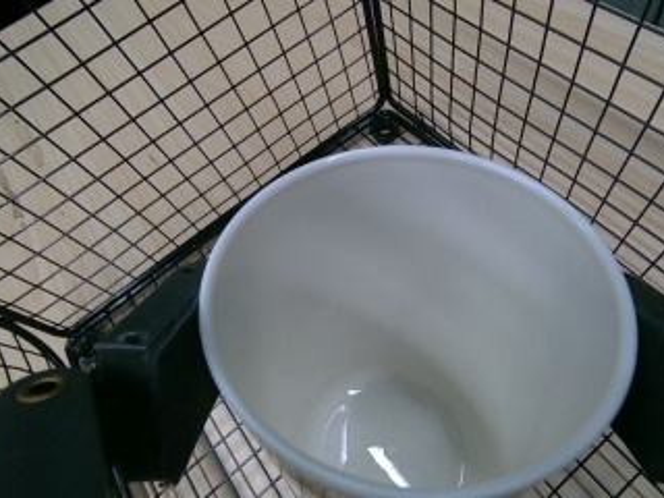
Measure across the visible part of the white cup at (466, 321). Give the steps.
Real size ≈ 6.2 cm
Edge pixels: (200, 321), (633, 321)
Apparent size = 633 - 200 = 433 px
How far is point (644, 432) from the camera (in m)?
0.07
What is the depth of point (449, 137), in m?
0.23
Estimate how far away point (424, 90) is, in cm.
25.2
